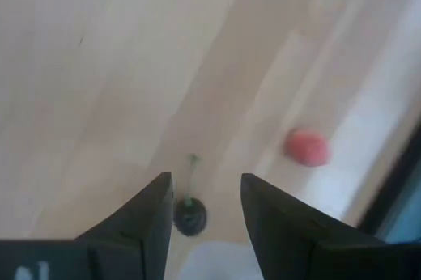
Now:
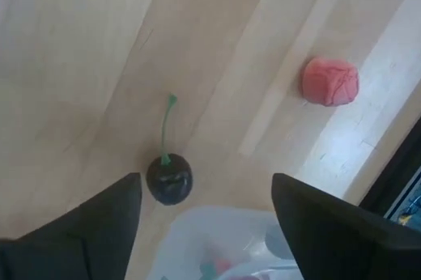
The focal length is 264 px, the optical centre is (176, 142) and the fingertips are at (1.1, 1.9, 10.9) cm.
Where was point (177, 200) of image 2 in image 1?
[196, 233]
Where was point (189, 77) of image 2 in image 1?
[206, 143]
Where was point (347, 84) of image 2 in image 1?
[320, 151]
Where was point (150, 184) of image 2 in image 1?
[176, 219]
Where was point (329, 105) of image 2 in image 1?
[308, 165]
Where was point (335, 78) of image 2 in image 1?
[311, 146]
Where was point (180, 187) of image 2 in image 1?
[198, 223]
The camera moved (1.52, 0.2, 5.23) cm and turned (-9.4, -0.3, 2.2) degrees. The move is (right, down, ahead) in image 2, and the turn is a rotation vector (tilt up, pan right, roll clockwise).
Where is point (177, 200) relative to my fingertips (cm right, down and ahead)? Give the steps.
In image 1: (196, 233)
Lens distortion: small
With the camera's turn undone = (196, 233) rotated by (9.4, 0.3, -2.2) degrees = (199, 186)
Parallax in x = 199 − 177 = 22 px
Pixels from centre = 199 − 176 = 23 px
Depth = (focal length × move right − pixels from centre × move ahead) / parallax = (264 × 1.52 − 23 × 5.23) / 22 = (401.28 − 120.29) / 22 = 280.99 / 22 = 12.8 cm
Right of the camera = (x − centre x) × depth / focal length = (177 − 176) × 12.8 / 264 = 0.0 cm
Down from the camera = (y − centre y) × depth / focal length = (200 − 142) × 12.8 / 264 = 2.8 cm
Offset = (right, down, depth) − fingertips = (0.0, 2.8, 12.8) − (1.1, 1.9, 10.9) = (-1.1, 0.9, 1.9) cm
Between the fingers? maybe
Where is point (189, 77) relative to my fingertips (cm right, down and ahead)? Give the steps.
In image 1: (206, 143)
Lens distortion: small
With the camera's turn undone = (206, 143) rotated by (9.4, 0.3, -2.2) degrees = (207, 98)
Parallax in y = 98 − 77 = 21 px
Pixels from centre = 98 − 142 = -44 px
Depth = (focal length × move down − pixels from centre × move ahead) / parallax = (264 × 0.2 − (-44) × 5.23) / 21 = (52.8 − (-230.12)) / 21 = 282.92 / 21 = 13.5 cm
Right of the camera = (x − centre x) × depth / focal length = (189 − 176) × 13.5 / 264 = 0.7 cm
Down from the camera = (y − centre y) × depth / focal length = (77 − 142) × 13.5 / 264 = -3.3 cm
Offset = (right, down, depth) − fingertips = (0.7, -3.3, 13.5) − (1.1, 1.9, 10.9) = (-0.4, -5.2, 2.6) cm
Between the fingers? no
